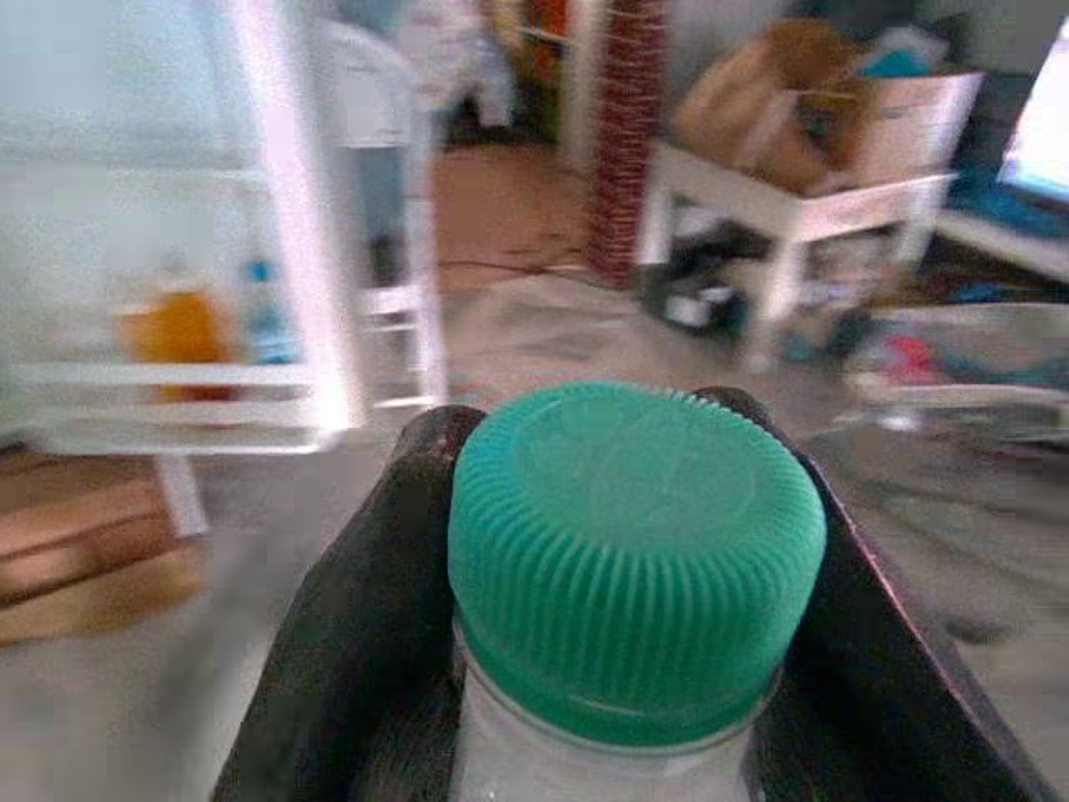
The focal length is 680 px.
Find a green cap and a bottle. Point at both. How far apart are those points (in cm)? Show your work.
Green cap: pixel (637, 530), depth ≈ 5.8 cm
Bottle: pixel (273, 343), depth ≈ 76.1 cm
Offset across the image ≈ 31.3 cm
Depth offset = 76.1 - 5.8 = 70.3 cm
Straight-line distance = sqrt(offset across the image^2 + depth offset^2) = sqrt(31.3^2 + 70.3^2) = 77.0 cm
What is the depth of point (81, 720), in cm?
85.3
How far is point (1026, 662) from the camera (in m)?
0.91
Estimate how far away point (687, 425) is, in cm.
6.9
